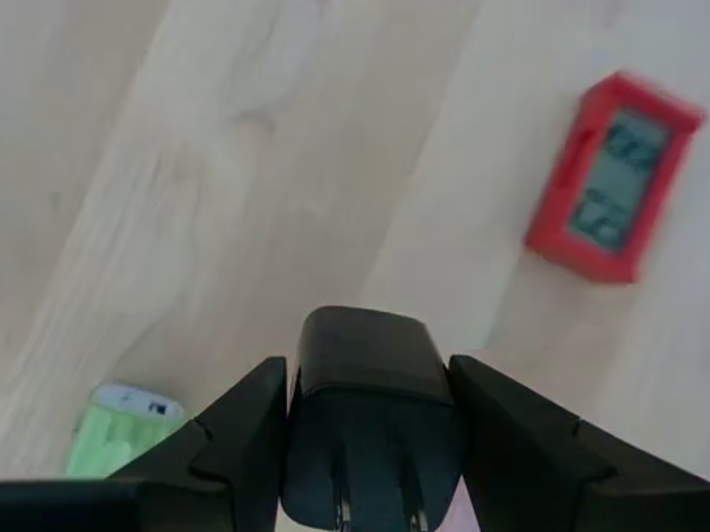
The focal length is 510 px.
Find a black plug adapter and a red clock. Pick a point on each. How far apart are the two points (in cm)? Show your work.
Black plug adapter: at (365, 409), depth ≈ 8.6 cm
Red clock: at (615, 175), depth ≈ 16.2 cm
Offset across the image ≈ 10.4 cm
Depth offset = 16.2 − 8.6 = 7.6 cm
Straight-line distance = √(offset across the image² + depth offset²) = √(10.4² + 7.6²) = 12.9 cm
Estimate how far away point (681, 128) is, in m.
0.16
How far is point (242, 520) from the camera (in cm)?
6.7
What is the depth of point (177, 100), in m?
0.16
